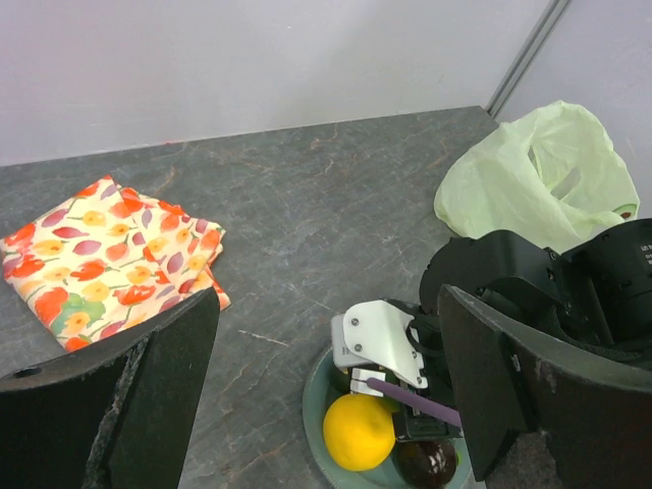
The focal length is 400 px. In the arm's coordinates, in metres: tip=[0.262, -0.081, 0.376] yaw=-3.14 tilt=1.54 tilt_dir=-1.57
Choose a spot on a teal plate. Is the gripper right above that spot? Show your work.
Teal plate: pixel (320, 394)
Where the gripper would land: (265, 465)
Offset right in the image ~ 0.057 m
Offset up in the image ~ 0.076 m
Image right, in the arm's axes = (cos(yaw), sin(yaw)) = (cos(-3.14), sin(-3.14)) = (-1.000, -0.002)
Image up, in the arm's axes = (-sin(yaw), cos(yaw)) = (0.002, -1.000)
Move = offset right * image right + offset up * image up = 0.057 * (-1.000, -0.002) + 0.076 * (0.002, -1.000) = (-0.057, -0.076) m
New position = tip + move = (0.262, -0.081) + (-0.057, -0.076) = (0.205, -0.157) m
Length of the move = sqrt((-0.057)**2 + (-0.076)**2) = 0.095 m
Lined up (within 0.02 m)? 0.095 >= 0.02, so no
